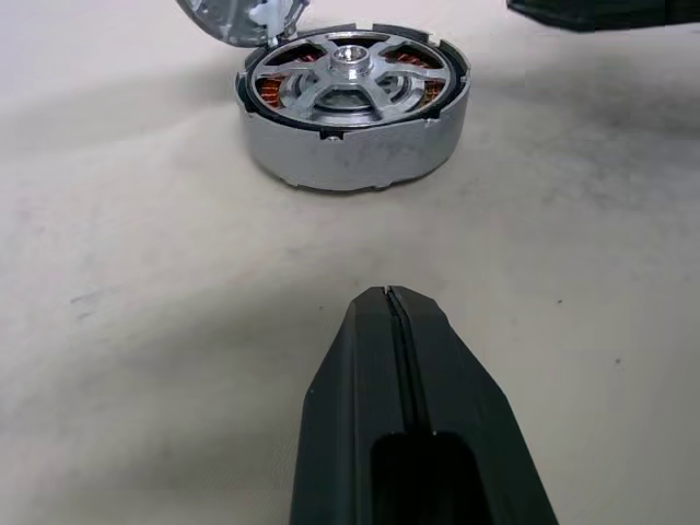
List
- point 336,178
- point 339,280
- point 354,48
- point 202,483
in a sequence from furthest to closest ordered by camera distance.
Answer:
point 354,48
point 336,178
point 339,280
point 202,483

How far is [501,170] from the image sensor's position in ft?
0.566

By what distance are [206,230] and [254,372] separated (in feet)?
0.206

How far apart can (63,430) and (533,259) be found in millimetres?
144

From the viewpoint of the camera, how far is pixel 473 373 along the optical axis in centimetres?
6.7

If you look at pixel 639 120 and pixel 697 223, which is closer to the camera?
pixel 697 223

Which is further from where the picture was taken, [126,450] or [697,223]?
[697,223]

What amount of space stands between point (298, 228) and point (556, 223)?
0.091 metres

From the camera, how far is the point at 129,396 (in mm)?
116

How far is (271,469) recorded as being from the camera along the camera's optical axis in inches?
3.99

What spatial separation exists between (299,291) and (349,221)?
0.035 m

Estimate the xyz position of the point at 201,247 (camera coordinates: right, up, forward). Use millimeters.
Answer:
(-51, 5, 152)

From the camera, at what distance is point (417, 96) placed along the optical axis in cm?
16.6

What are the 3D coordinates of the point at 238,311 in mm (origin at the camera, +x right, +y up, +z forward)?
(-33, -15, 133)

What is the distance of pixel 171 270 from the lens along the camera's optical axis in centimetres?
14.5

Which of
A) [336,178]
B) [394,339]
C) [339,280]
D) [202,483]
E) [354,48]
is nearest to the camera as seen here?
[394,339]

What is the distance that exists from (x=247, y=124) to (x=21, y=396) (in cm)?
11.4

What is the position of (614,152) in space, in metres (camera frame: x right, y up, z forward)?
(0.109, 0.045, 0.175)

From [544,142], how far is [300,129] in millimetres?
105

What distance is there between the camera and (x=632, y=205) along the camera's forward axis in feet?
0.507

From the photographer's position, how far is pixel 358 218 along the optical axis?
158 millimetres

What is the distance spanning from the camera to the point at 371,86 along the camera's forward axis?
17.1cm

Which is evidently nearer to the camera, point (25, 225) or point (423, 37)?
point (25, 225)
